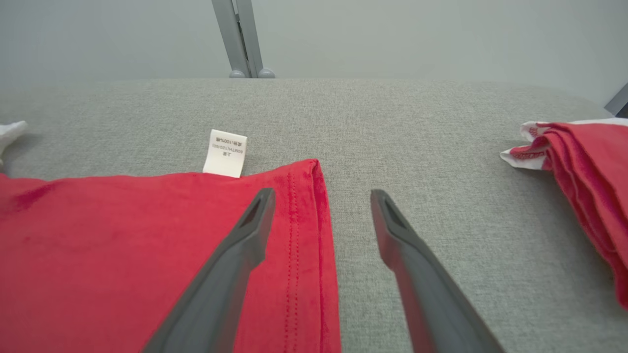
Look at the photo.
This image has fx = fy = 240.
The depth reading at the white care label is 6.8 in.
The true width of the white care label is 1.0 in.
